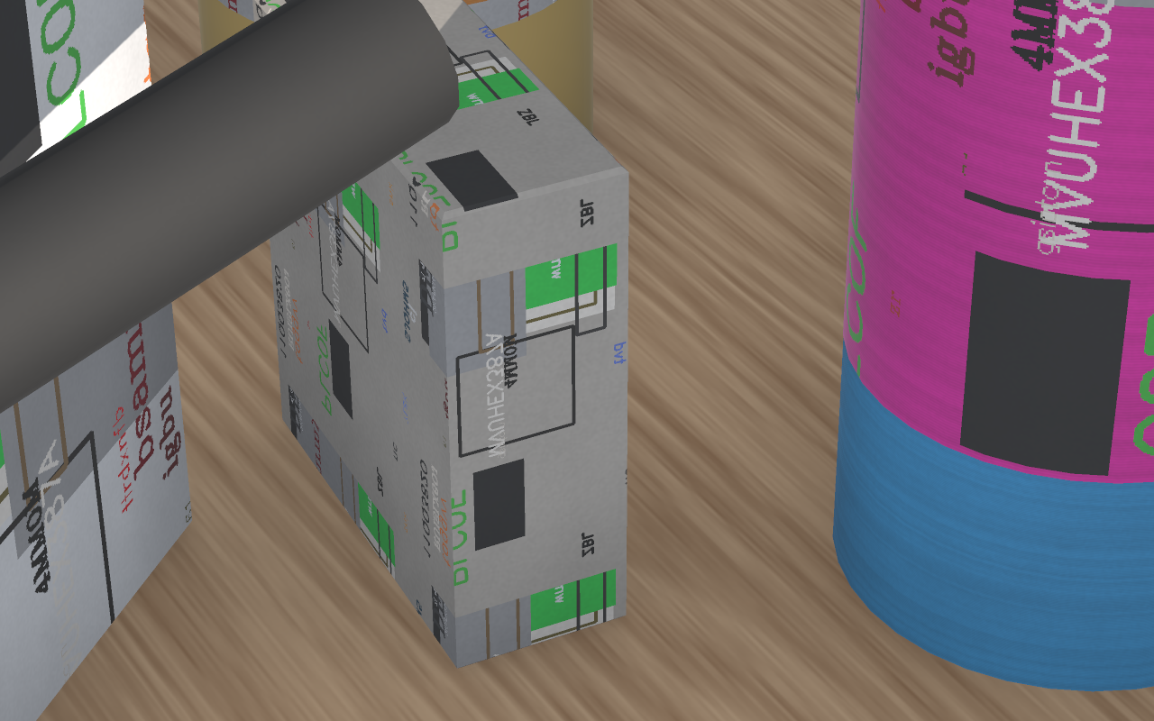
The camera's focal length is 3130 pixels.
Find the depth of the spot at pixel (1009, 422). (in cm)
roughly 45.6 centimeters
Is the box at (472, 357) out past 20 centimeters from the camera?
yep
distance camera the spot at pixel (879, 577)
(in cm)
roughly 49.1 centimeters
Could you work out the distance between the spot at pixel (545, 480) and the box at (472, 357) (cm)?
roughly 2.9 centimeters
